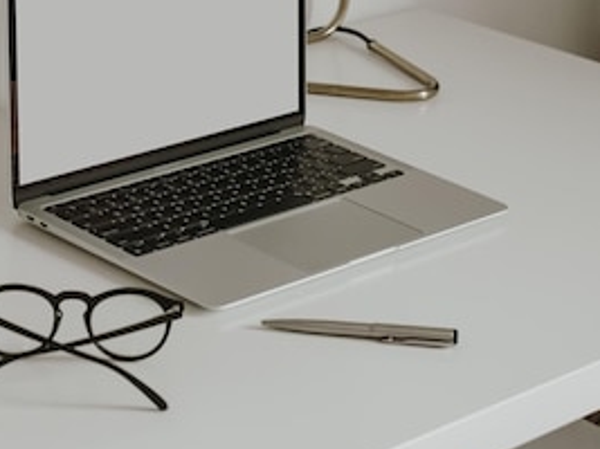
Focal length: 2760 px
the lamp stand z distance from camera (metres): 2.35
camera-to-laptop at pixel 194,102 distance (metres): 2.05
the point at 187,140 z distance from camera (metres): 2.05
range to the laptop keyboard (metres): 1.98
